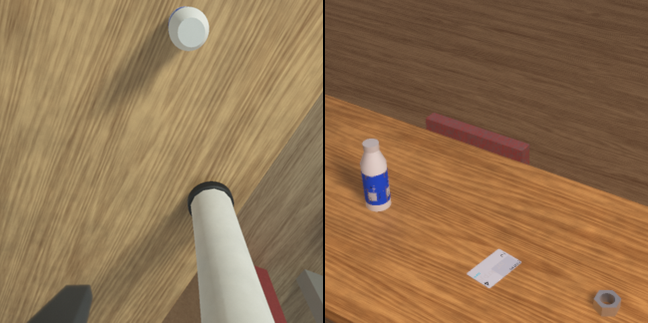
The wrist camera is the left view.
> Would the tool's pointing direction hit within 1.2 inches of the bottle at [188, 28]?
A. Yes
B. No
B
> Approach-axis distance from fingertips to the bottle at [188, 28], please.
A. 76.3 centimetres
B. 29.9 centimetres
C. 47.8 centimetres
B
